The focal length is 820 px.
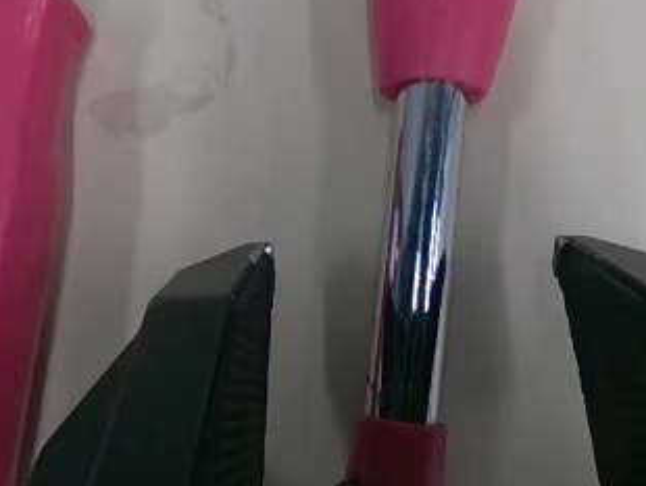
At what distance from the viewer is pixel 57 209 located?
112 millimetres

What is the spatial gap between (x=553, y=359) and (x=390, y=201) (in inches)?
1.12

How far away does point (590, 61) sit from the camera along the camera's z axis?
0.114 meters

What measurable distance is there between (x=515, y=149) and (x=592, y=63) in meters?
0.017

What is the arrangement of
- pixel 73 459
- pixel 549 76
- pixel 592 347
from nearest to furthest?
1. pixel 73 459
2. pixel 592 347
3. pixel 549 76

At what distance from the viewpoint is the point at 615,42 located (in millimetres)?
115

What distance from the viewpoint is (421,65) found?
0.337 feet

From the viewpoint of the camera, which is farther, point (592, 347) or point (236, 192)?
point (236, 192)

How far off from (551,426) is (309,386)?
0.030 m

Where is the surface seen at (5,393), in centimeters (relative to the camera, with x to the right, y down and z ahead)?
(-4.0, 1.9, 10.4)

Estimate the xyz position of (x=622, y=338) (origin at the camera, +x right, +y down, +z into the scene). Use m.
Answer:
(0.030, 0.010, 0.083)

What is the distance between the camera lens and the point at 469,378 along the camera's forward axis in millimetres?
103

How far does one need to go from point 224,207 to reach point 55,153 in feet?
0.079

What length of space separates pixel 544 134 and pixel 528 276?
0.80 inches

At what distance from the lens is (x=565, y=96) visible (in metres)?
0.113

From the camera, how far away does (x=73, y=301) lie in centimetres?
11.5

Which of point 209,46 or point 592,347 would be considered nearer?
point 592,347

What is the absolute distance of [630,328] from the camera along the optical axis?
8.0 cm

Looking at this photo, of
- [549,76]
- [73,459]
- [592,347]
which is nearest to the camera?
[73,459]

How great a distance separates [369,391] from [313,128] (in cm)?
3.7

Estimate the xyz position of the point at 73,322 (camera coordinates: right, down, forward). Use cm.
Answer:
(-3.4, 1.1, 11.4)

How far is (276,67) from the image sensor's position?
4.63 inches

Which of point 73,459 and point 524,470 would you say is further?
point 524,470
